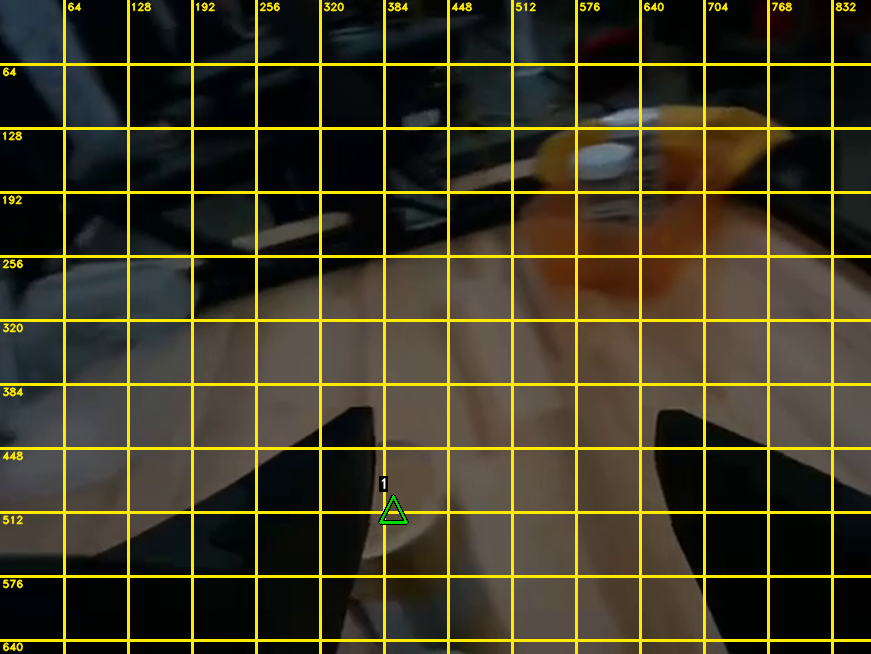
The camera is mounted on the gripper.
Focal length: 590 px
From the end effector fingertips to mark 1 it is 4.6 inches.
